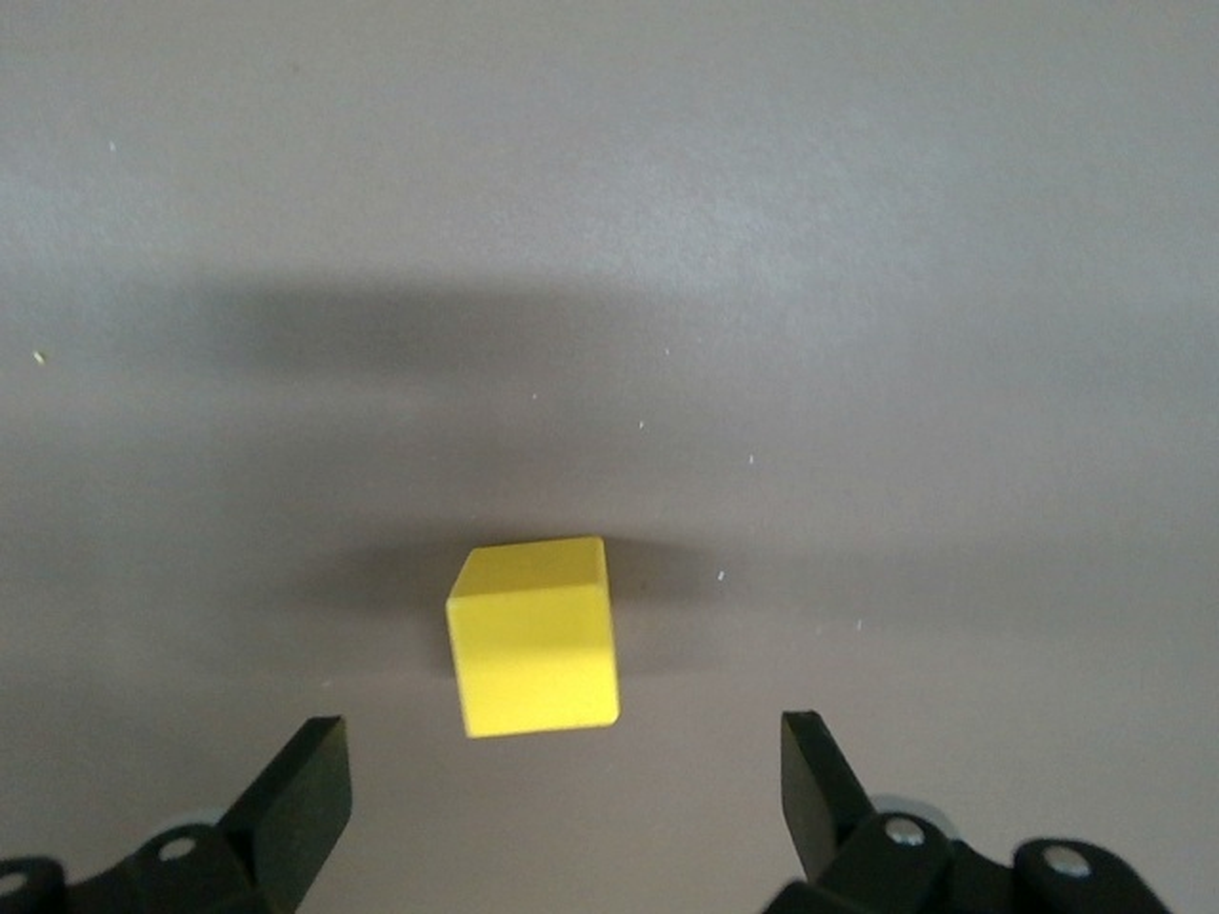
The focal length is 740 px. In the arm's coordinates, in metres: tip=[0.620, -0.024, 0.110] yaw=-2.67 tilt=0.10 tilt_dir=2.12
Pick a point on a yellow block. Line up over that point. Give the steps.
Yellow block: pixel (530, 629)
Spot straight below the gripper: (575, 612)
Gap right in the picture ≈ -0.014 m
Gap up in the picture ≈ -0.005 m
Picture right, in the arm's axes = (cos(yaw), sin(yaw)) = (cos(-2.67), sin(-2.67)) = (-0.891, -0.454)
Picture up, in the arm's axes = (-sin(yaw), cos(yaw)) = (0.454, -0.891)
Move = gap right * picture right + gap up * picture up = -0.014 * (-0.891, -0.454) + (-0.005) * (0.454, -0.891) = (0.010, 0.011) m
Target = tip + move = (0.620, -0.024) + (0.010, 0.011) = (0.630, -0.013) m
Distance to move = sqrt(0.010^2 + 0.011^2) = 0.015 m
Lined up already (within 0.02 m)? 0.015 < 0.02, so yes
